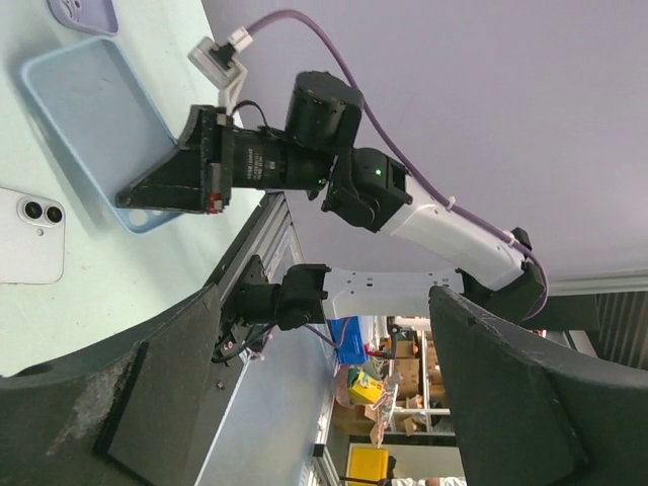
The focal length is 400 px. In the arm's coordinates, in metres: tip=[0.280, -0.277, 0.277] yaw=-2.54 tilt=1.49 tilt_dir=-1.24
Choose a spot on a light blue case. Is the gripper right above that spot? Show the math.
Light blue case: at (89, 120)
Spot straight below the gripper: left of the picture
Error right in the picture ≈ 0.071 m
Error up in the picture ≈ 0.206 m
Picture right, in the arm's axes = (cos(yaw), sin(yaw)) = (cos(-2.54), sin(-2.54)) = (-0.824, -0.566)
Picture up, in the arm's axes = (-sin(yaw), cos(yaw)) = (0.566, -0.824)
Move = error right × picture right + error up × picture up = 0.071 × (-0.824, -0.566) + 0.206 × (0.566, -0.824) = (0.058, -0.210) m
Goal = tip + move = (0.280, -0.277) + (0.058, -0.210) = (0.338, -0.487) m
Length of the move = √(0.058² + (-0.210)²) = 0.218 m
Lined up (within 0.02 m)? 0.218 ≥ 0.02, so no
